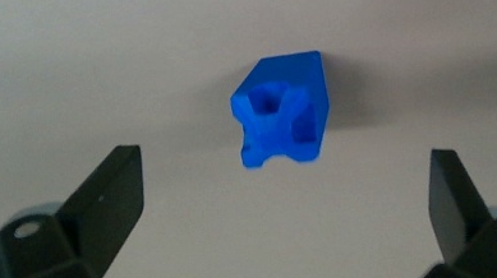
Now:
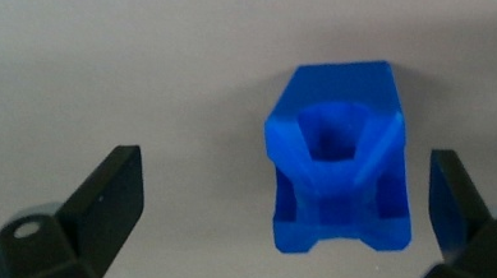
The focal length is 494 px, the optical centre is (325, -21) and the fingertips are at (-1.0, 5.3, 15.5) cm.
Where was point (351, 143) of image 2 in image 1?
[281, 104]
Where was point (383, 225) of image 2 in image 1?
[301, 147]
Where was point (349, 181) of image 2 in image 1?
[277, 125]
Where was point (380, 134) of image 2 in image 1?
[294, 98]
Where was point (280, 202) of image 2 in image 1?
[242, 140]
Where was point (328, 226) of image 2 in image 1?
[267, 149]
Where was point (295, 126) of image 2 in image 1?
[246, 97]
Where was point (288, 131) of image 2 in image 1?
[243, 101]
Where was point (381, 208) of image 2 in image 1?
[297, 137]
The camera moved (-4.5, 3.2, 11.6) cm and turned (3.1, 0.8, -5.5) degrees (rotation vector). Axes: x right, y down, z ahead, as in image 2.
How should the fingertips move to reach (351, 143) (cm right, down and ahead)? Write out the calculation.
In image 1: (281, 104)
Lens distortion: small
Corrected for the turn = (281, 104) rotated by (-3.1, -0.8, 5.5) degrees = (260, 128)
Parallax in x = 260 - 351 = -91 px
Pixels from centre = 260 - 325 = -65 px
Depth = (focal length * move right - pixels from centre * move ahead) / parallax = (494 * (-4.5) - (-65) * 11.6) / (-91) = (-2223 - (-754)) / (-91) = -1469 / (-91) = 16.1 cm
Right of the camera = (x - centre x) * depth / focal length = (351 - 325) * 16.1 / 494 = 0.8 cm
Down from the camera = (y - centre y) * depth / focal length = (143 - (-21)) * 16.1 / 494 = 5.3 cm
From the fingertips = (right, down, depth) - fingertips = (0.8, 5.3, 16.1) - (-1.0, 5.3, 15.5) = (1.8, 0.0, 0.6) cm
Between the fingers? maybe
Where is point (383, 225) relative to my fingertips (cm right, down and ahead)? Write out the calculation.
In image 1: (301, 147)
Lens distortion: small
Corrected for the turn = (301, 147) rotated by (-3.1, -0.8, 5.5) degrees = (276, 174)
Parallax in x = 276 - 383 = -107 px
Pixels from centre = 276 - 325 = -49 px
Depth = (focal length * move right - pixels from centre * move ahead) / parallax = (494 * (-4.5) - (-49) * 11.6) / (-107) = (-2223 - (-568.4)) / (-107) = -1654.6 / (-107) = 15.5 cm
Right of the camera = (x - centre x) * depth / focal length = (383 - 325) * 15.5 / 494 = 1.8 cm
Down from the camera = (y - centre y) * depth / focal length = (225 - (-21)) * 15.5 / 494 = 7.7 cm
From the fingertips = (right, down, depth) - fingertips = (1.8, 7.7, 15.5) - (-1.0, 5.3, 15.5) = (2.8, 2.4, 0.0) cm
Between the fingers? no
